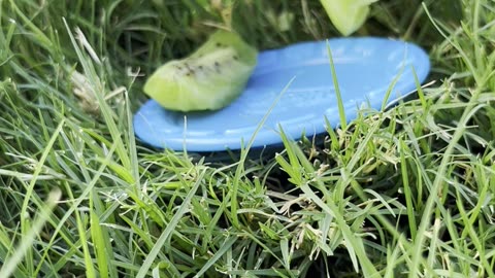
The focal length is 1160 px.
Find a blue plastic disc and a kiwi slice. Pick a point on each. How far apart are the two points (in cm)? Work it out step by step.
Blue plastic disc: at (297, 99), depth ≈ 52.8 cm
Kiwi slice: at (204, 75), depth ≈ 53.5 cm
Gap in the image plane ≈ 4.4 cm
Depth gap = 53.5 - 52.8 = 0.7 cm
Straight-line distance = √(gap in the image plane² + depth gap²) = √(4.4² + 0.7²) = 4.5 cm
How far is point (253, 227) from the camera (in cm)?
46.0
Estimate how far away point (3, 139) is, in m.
0.508
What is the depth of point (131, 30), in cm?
59.6
